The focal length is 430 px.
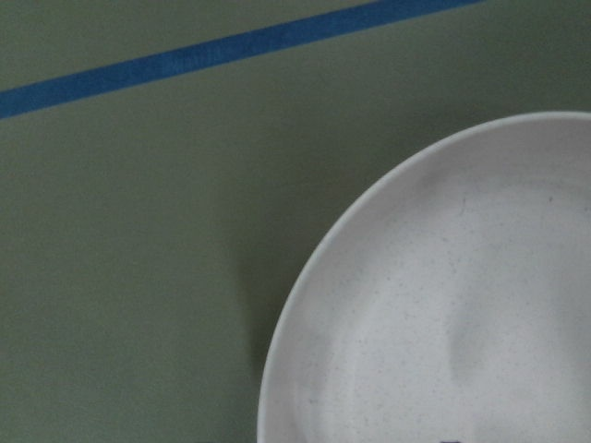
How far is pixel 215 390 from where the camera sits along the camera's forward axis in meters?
0.18

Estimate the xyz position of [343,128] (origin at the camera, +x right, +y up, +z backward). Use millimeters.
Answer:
(20, 39, -177)

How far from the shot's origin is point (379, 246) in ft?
0.54

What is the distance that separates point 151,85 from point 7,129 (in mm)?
57

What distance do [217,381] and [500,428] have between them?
11.7cm

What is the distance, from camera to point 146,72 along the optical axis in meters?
0.17

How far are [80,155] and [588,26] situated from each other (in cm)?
22.0

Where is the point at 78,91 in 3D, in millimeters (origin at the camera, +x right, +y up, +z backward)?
(-84, 51, -166)

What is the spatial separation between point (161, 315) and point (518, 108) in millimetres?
173

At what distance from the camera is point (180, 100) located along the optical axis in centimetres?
17.0

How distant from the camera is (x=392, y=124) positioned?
17.9cm

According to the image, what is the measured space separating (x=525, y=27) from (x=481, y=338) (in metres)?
0.13

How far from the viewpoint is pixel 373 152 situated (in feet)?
0.58

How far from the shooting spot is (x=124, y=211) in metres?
0.17

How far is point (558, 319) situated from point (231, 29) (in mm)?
178

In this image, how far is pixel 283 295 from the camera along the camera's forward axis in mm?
177

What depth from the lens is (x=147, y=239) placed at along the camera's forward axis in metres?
0.17
